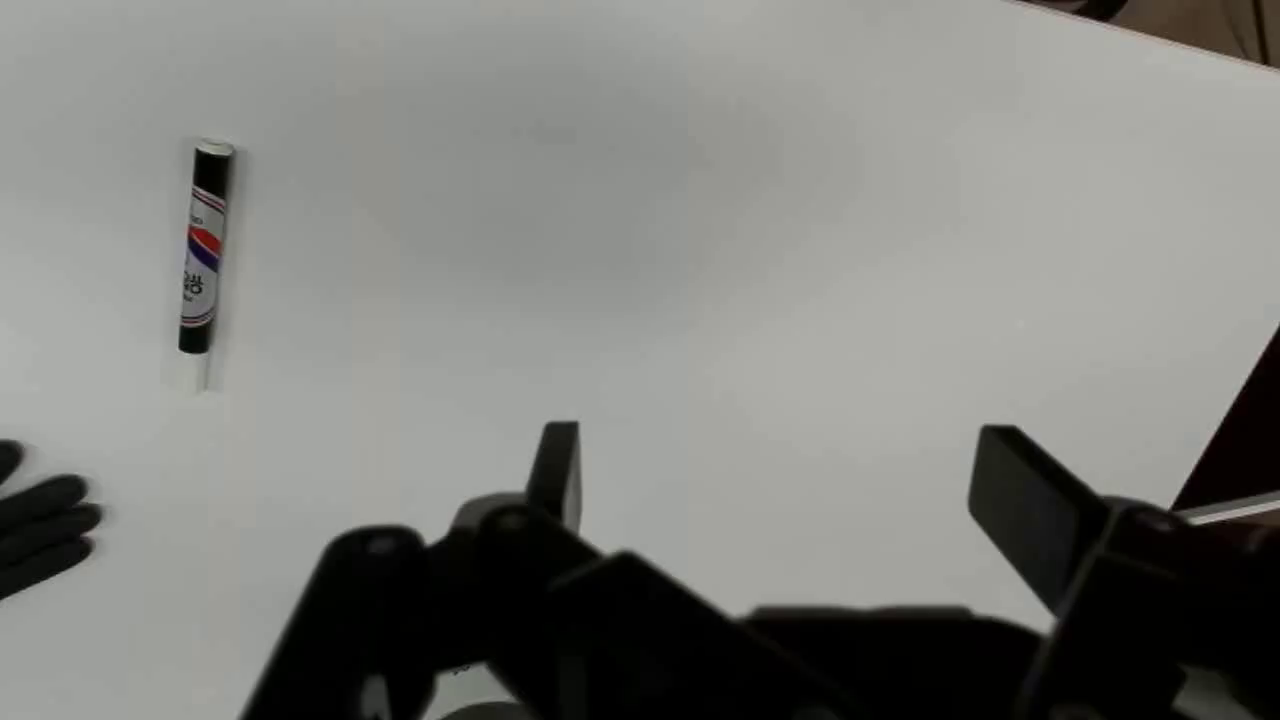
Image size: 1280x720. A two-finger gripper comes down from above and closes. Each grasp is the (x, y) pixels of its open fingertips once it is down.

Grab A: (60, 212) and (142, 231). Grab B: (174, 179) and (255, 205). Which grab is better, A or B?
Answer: B

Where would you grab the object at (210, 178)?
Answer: [[170, 243], [246, 261]]

